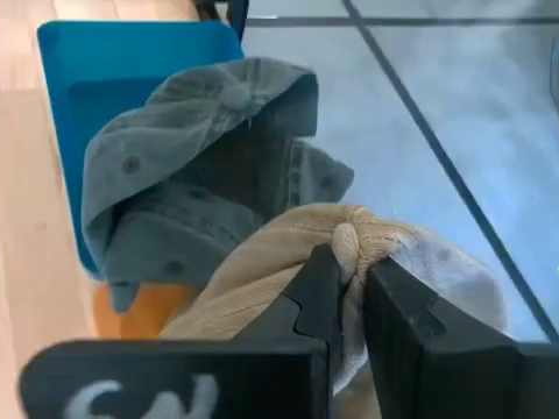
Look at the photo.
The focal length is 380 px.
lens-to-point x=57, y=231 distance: 13.4 inches.
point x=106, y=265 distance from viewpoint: 9.0 inches.
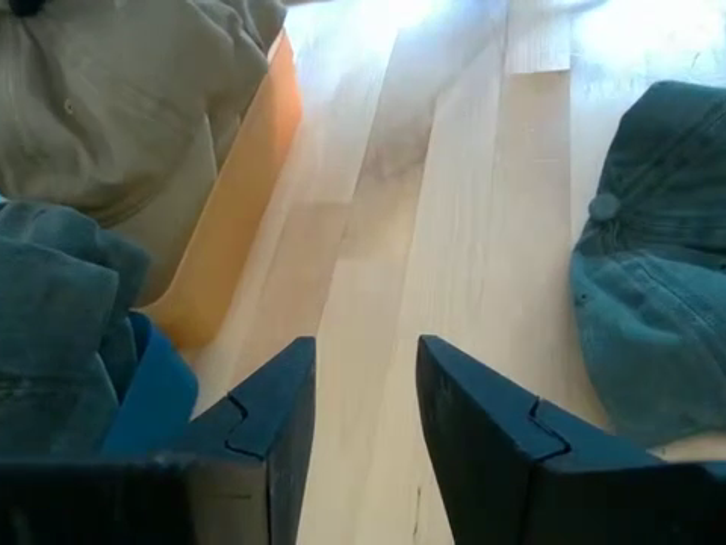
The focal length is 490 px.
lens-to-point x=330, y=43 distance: 18.1 inches.
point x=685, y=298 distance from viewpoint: 8.5 inches.
